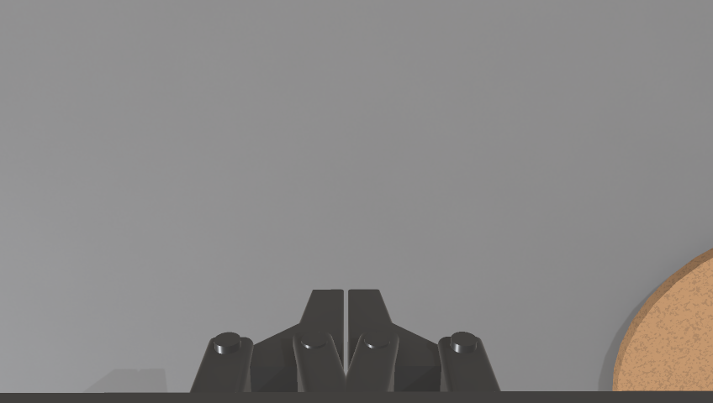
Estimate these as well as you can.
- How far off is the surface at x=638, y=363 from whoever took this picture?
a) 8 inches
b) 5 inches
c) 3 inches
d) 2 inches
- a
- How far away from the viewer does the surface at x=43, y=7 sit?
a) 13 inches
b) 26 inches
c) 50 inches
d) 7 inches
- d
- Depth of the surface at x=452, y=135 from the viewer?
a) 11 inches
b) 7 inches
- b
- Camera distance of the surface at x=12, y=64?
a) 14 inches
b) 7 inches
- b
